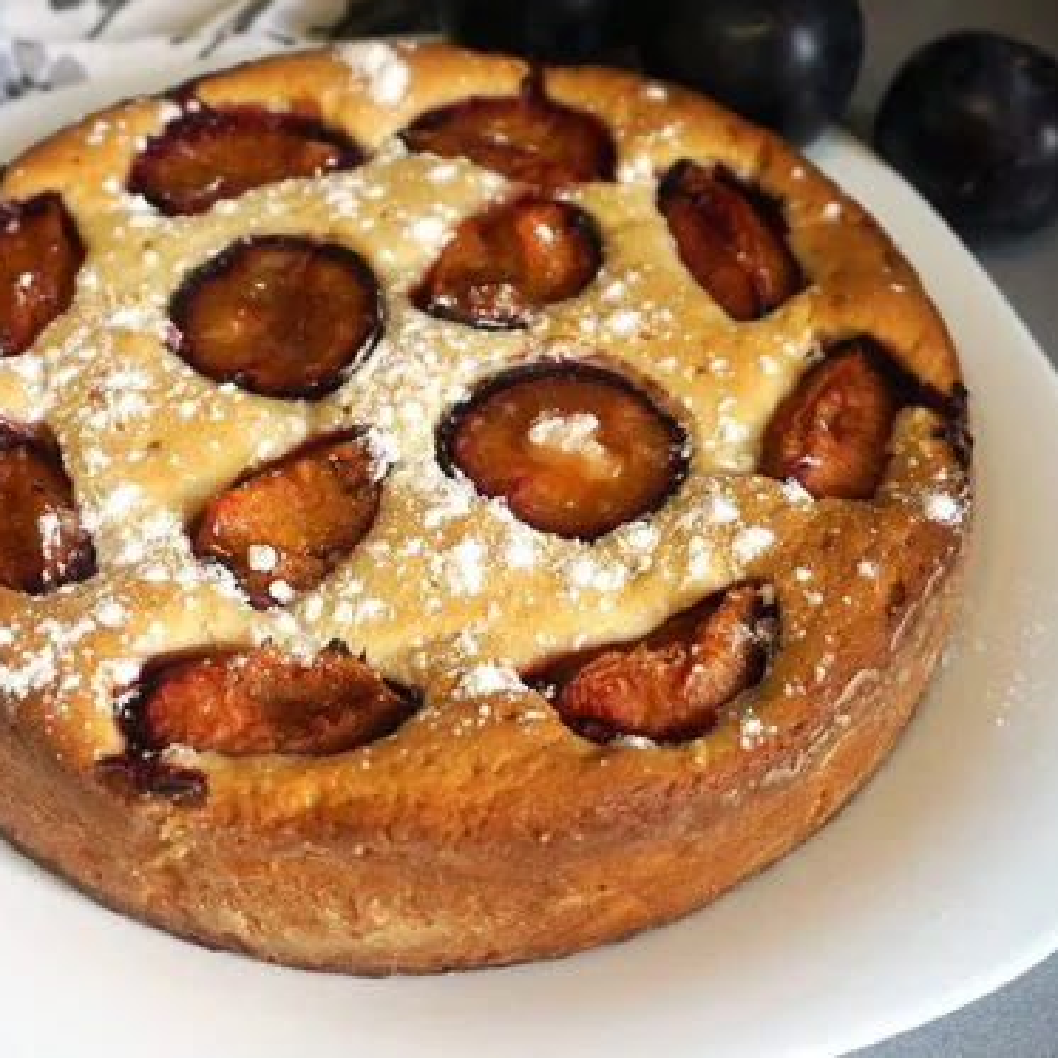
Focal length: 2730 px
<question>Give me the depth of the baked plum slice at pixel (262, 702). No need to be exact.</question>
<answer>roughly 46 cm</answer>
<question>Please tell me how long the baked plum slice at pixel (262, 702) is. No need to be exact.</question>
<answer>roughly 5 cm</answer>
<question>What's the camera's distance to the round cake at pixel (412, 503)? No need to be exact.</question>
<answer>roughly 49 cm</answer>
